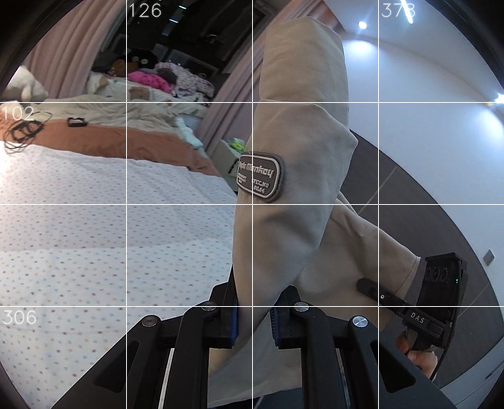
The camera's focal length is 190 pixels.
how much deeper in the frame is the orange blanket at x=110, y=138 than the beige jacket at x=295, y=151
about 54.2 cm

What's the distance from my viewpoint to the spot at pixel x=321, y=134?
about 6.8 cm

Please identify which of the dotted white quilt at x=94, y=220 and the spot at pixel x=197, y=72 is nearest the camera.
the dotted white quilt at x=94, y=220

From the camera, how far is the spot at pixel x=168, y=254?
about 49.5 cm

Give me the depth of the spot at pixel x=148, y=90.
about 116.7 cm

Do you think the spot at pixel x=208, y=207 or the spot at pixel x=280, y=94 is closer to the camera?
the spot at pixel x=280, y=94

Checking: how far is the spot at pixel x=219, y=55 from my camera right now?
about 183.9 cm

